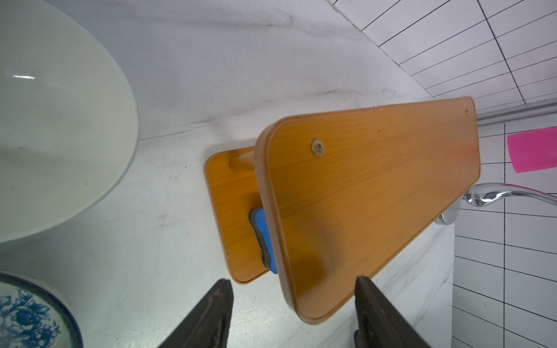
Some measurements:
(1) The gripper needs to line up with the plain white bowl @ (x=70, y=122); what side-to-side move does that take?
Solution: 16.4 centimeters to the left or so.
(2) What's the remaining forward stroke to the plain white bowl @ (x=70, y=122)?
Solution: Estimated 8.5 centimeters.
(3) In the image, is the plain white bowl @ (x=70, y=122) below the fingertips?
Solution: No.
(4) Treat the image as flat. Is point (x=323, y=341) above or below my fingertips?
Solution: Point (x=323, y=341) appears below the fingertips in the image.
